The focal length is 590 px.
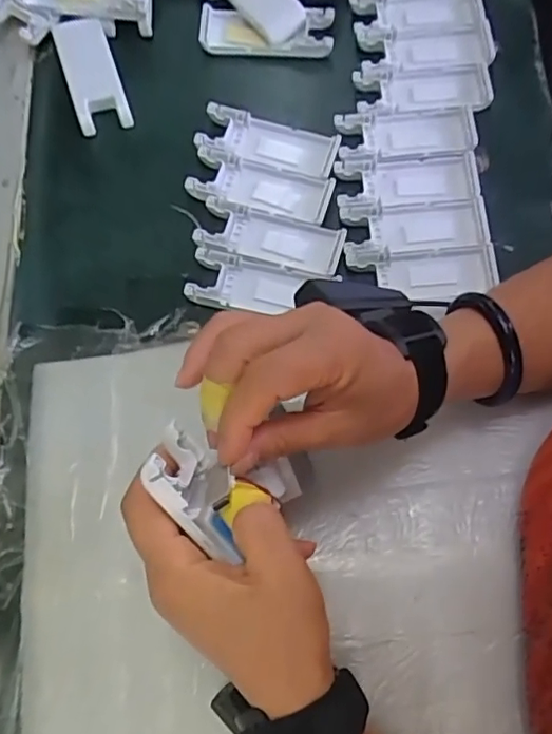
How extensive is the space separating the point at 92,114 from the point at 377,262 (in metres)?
0.250

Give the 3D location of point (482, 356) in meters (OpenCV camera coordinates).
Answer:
(0.119, -0.002, 0.332)

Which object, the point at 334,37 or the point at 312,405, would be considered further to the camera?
the point at 334,37

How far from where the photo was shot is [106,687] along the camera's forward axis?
0.316 metres

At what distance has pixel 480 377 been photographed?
0.337m

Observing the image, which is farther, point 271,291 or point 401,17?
point 401,17

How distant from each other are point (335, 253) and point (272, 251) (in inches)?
1.79

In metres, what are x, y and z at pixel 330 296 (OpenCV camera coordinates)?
(0.033, -0.035, 0.347)

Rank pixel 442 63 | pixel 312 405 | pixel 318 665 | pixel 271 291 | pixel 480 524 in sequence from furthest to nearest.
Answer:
pixel 442 63
pixel 271 291
pixel 480 524
pixel 312 405
pixel 318 665

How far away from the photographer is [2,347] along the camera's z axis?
0.430m

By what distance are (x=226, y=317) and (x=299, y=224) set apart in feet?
0.608

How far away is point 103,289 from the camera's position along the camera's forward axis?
1.462ft

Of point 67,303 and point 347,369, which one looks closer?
point 347,369

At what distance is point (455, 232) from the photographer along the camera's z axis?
1.461 ft

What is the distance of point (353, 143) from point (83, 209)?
0.678 feet

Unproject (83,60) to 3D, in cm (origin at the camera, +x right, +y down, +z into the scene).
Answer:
(-14.3, -22.4, 52.1)

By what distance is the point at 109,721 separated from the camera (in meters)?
0.308

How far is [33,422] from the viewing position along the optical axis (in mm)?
400

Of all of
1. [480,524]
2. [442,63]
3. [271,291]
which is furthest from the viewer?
[442,63]

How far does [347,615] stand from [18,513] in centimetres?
21.7

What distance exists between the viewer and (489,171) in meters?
0.467

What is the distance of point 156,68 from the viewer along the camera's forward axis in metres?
0.534

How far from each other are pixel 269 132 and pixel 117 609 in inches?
14.48
